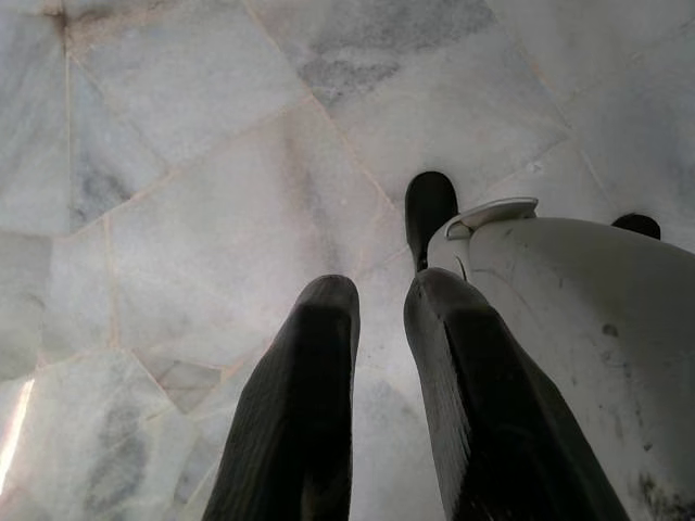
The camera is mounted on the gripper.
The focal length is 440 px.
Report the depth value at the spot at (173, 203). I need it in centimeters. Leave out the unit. 66.7
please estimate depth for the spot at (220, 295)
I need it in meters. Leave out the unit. 0.681
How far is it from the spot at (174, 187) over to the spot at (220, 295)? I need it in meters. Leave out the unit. 0.178
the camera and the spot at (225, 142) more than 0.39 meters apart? Yep.
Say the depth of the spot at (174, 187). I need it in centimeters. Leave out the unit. 66.3
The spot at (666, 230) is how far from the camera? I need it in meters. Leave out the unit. 0.612
